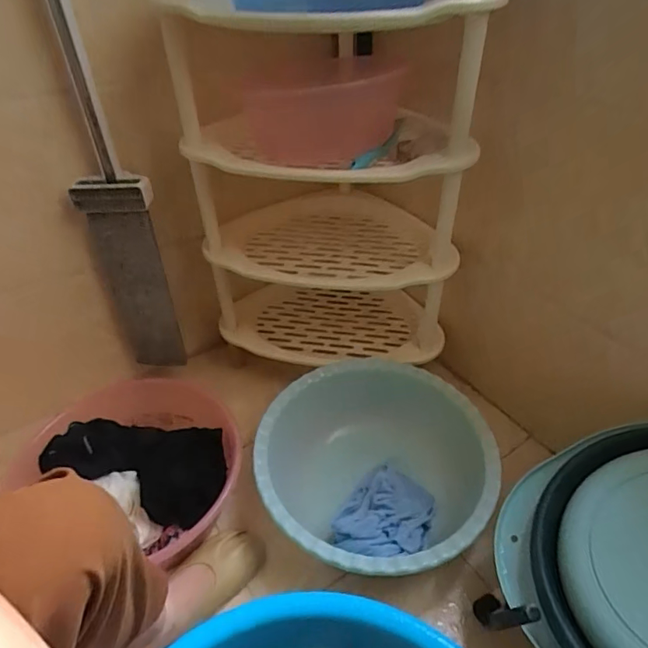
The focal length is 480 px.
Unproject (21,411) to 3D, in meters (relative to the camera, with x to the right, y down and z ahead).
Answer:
(-0.630, 0.183, 0.996)

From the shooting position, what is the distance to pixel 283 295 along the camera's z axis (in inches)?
43.21

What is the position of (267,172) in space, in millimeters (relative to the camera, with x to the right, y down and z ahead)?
(-83, -222, 695)

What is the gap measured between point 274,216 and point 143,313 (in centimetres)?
33.2

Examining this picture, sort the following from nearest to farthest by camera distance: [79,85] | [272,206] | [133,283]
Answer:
[79,85], [133,283], [272,206]

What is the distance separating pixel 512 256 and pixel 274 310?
0.53m

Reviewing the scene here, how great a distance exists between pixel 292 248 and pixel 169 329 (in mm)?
296

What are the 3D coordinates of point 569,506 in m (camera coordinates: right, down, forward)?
(0.300, 0.224, 0.590)

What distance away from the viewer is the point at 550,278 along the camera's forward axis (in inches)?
30.03

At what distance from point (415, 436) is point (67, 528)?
25.26 inches

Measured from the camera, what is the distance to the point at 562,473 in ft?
2.02

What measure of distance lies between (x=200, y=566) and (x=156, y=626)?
100mm

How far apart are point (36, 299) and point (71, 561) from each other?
0.67m

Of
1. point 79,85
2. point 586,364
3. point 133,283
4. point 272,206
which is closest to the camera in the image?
point 79,85

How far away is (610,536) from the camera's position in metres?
0.55

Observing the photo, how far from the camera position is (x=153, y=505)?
2.386ft

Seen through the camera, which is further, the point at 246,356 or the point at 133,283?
the point at 246,356

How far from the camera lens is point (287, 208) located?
999 mm

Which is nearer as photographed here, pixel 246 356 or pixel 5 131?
pixel 5 131

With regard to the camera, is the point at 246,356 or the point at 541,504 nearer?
the point at 541,504

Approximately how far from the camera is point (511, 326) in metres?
0.86

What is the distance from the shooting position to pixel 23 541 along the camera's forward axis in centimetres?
31.4

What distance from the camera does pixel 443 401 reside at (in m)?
0.85
